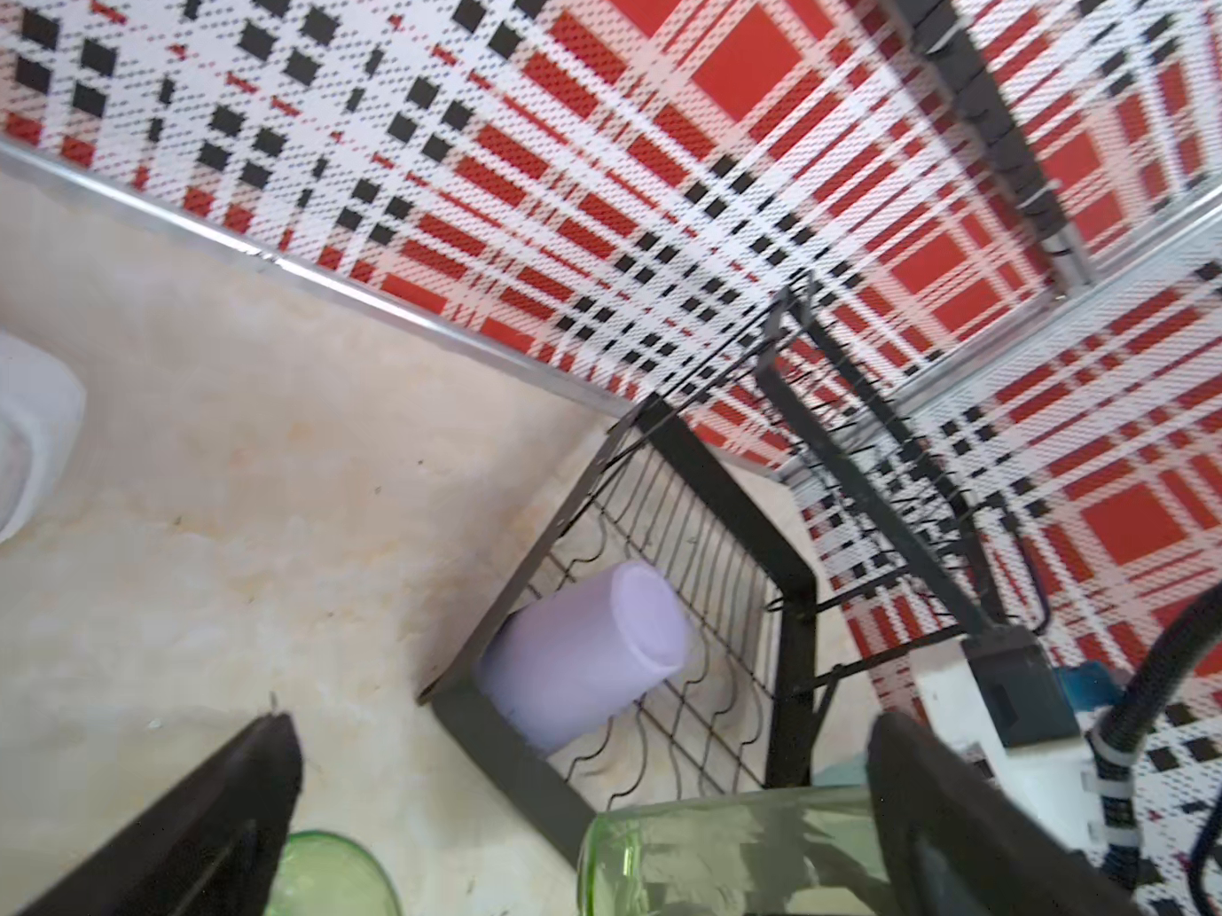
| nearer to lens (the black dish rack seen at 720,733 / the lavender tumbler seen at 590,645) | the lavender tumbler |
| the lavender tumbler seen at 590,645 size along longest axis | 12 cm |
